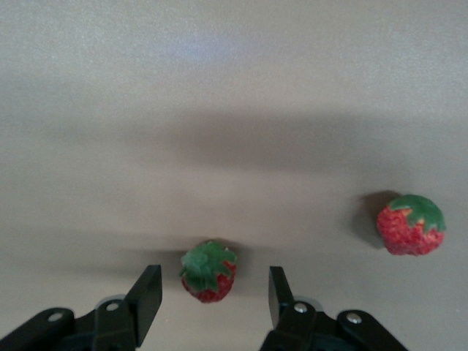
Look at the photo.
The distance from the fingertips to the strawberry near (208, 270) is 2.2 cm.
